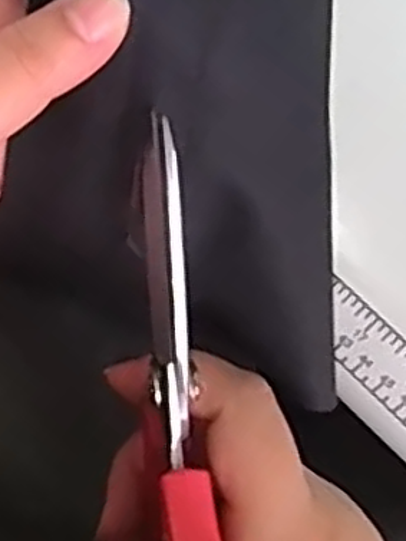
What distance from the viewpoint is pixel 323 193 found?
9.53 inches

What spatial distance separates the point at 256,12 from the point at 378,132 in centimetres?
14.4

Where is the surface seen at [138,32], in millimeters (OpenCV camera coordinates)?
(-15, -55, 199)

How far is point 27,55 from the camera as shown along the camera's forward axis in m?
0.19

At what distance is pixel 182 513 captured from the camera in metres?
0.23

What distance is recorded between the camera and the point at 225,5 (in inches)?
7.95

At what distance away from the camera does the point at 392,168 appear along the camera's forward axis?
0.34 m

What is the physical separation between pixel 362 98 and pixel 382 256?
60 millimetres

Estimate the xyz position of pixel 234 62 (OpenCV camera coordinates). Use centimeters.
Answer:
(0.8, -4.9, 20.8)

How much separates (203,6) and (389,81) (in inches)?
6.20

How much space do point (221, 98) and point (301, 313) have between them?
0.07 m

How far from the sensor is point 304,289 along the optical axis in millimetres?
251

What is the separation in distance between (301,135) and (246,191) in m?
0.02

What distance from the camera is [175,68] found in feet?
0.67

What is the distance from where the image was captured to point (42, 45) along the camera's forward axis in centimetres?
18.7

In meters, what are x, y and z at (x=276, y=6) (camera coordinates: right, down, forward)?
(0.018, -0.063, 0.209)

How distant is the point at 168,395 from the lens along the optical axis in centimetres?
22.9
